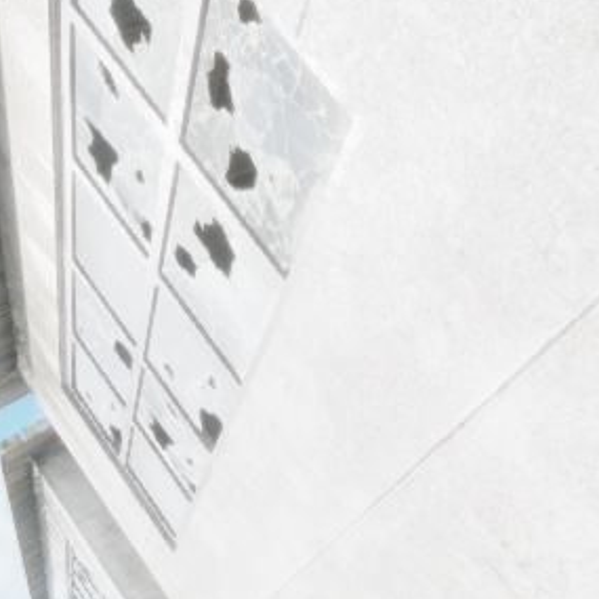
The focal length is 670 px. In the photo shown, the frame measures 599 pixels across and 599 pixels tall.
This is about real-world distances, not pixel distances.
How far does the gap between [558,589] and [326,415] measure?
137cm

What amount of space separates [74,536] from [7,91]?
26.5ft

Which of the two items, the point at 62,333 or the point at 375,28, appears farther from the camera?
the point at 62,333

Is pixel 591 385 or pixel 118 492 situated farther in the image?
pixel 118 492

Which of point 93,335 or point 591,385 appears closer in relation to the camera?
point 591,385

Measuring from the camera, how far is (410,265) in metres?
2.40

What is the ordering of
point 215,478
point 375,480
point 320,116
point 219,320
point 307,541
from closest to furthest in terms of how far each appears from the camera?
point 375,480, point 307,541, point 215,478, point 320,116, point 219,320

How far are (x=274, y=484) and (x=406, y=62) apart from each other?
2822mm

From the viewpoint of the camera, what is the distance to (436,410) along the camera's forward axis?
2590mm

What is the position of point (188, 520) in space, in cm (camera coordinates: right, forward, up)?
(-94, 613, -198)

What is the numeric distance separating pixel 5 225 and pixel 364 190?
486 cm

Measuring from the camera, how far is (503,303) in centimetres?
210

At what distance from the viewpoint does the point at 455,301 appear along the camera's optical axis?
89.8 inches

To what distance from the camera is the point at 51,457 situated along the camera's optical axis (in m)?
11.0

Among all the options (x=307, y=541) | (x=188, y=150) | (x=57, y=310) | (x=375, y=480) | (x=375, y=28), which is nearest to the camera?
(x=375, y=28)

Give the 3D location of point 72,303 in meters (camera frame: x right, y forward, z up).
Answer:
(-1.83, 6.17, -0.07)

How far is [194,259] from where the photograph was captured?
9.49 meters

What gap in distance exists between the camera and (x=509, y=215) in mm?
1957

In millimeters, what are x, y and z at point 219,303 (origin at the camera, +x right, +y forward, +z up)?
(-1044, 9995, -108)

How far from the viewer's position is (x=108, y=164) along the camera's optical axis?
22.9 ft

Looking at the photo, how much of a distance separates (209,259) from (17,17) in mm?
5708

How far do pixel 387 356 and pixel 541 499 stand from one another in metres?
0.83

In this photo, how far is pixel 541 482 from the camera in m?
2.25
